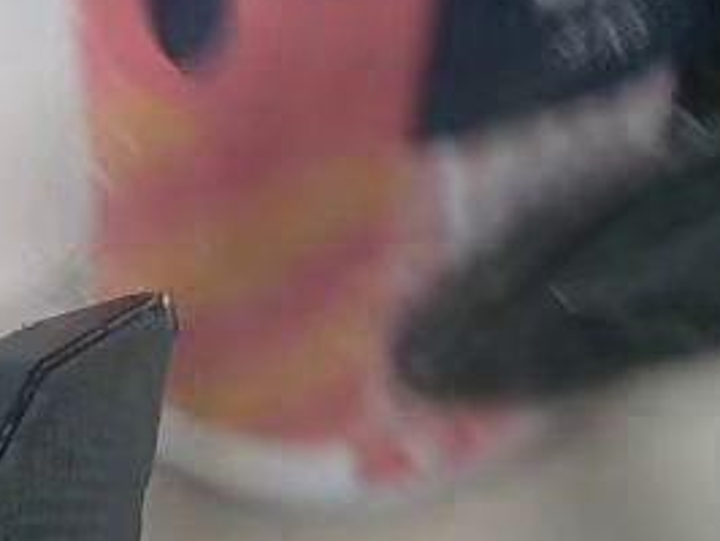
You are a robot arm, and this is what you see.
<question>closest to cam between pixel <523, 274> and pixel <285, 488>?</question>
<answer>pixel <523, 274></answer>
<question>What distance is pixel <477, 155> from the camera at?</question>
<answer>about 116 millimeters</answer>
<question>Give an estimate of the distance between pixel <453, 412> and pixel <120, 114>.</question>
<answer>about 56 millimeters</answer>
